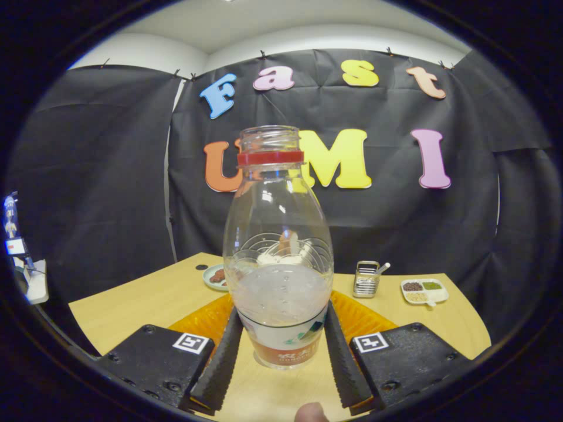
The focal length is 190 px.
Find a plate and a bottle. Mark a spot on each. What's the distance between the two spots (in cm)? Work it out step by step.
Plate: at (213, 268), depth ≈ 72.7 cm
Bottle: at (278, 255), depth ≈ 8.8 cm
Difference in the image plane ≈ 35.6 cm
Depth difference = 72.7 - 8.8 = 63.9 cm
Distance = √(difference in the image plane² + depth difference²) = √(35.6² + 63.9²) = 73.1 cm
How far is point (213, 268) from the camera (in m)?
0.727
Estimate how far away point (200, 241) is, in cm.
106.5
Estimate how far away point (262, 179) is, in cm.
9.0
